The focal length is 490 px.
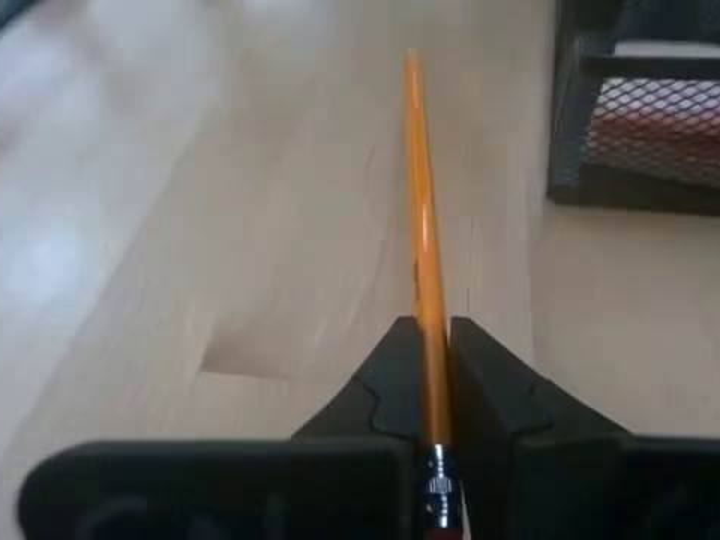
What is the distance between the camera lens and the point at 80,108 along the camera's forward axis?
0.257m

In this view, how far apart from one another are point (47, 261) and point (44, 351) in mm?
43

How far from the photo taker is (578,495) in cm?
4.4

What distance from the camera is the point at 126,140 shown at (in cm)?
23.1

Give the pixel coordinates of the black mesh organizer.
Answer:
[702,120]

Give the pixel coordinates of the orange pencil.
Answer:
(423, 225)

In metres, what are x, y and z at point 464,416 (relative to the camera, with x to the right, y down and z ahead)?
(0.018, 0.024, 0.081)

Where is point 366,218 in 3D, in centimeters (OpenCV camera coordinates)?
(0.3, -1.9, 17.5)

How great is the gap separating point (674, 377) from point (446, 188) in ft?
0.310

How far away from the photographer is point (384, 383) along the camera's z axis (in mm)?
73

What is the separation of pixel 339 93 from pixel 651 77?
0.440 ft

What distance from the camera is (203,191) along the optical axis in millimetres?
199

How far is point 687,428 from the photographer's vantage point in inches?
4.46

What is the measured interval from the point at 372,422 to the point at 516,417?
19 mm

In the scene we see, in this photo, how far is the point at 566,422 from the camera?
0.198 feet

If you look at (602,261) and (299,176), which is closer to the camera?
(602,261)

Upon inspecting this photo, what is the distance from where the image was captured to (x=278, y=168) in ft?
0.657

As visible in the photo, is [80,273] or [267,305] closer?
[267,305]

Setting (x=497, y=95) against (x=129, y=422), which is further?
(x=497, y=95)
